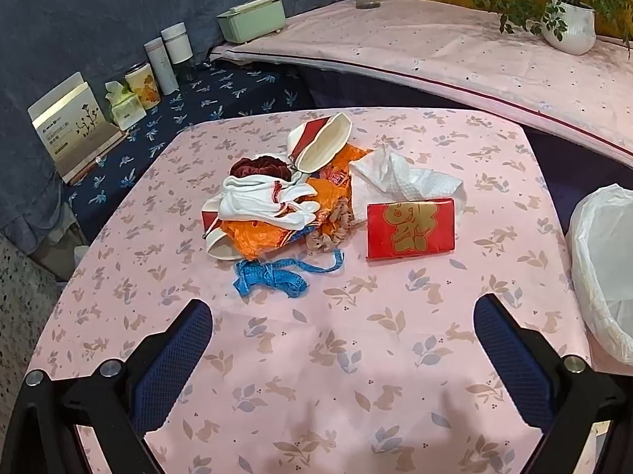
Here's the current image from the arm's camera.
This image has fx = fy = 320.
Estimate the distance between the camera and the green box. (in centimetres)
That's 84.1 centimeters.
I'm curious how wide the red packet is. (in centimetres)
Just about 5.4 centimeters.
